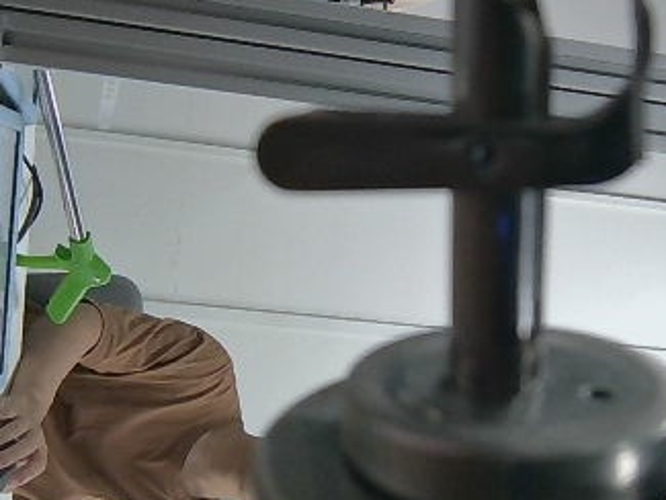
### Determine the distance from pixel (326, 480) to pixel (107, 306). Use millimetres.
1440 mm.

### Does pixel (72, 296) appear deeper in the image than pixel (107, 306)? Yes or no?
No.

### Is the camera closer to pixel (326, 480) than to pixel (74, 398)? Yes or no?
Yes.

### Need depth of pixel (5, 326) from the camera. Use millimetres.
1050 mm.

